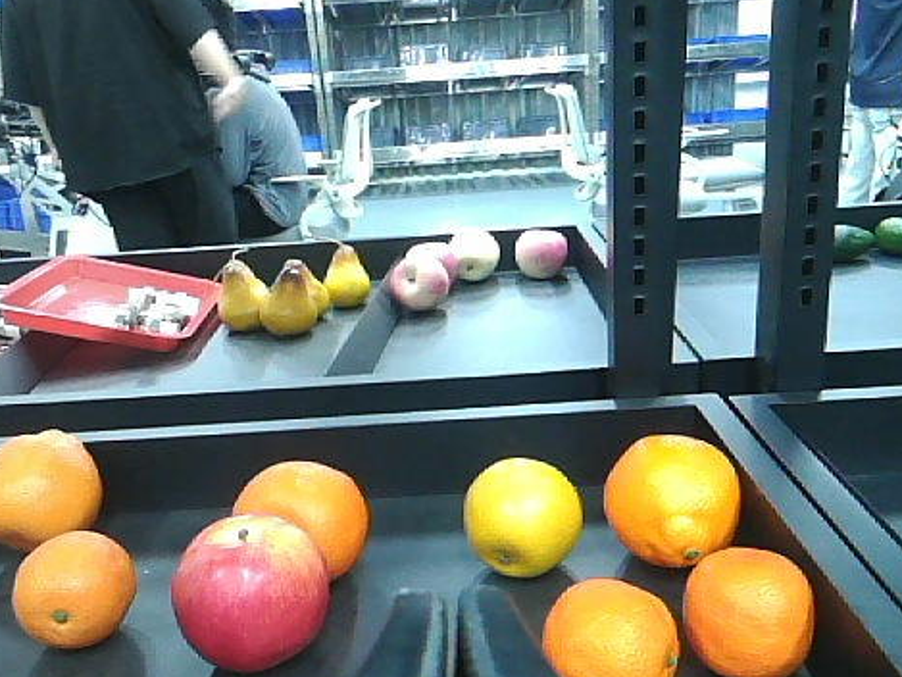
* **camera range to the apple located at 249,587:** 21.9 in
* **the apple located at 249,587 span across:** 3.7 in
